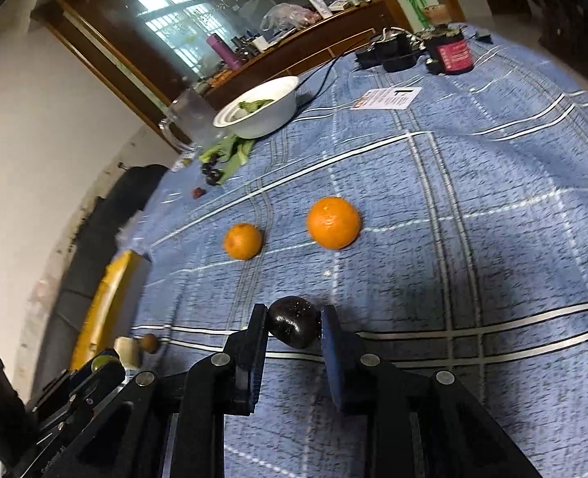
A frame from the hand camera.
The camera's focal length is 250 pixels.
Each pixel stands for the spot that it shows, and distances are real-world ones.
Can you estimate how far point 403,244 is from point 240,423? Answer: approximately 15.3 centimeters
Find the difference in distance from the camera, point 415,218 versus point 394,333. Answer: approximately 3.2 centimeters
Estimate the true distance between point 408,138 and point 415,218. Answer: approximately 6.4 centimeters
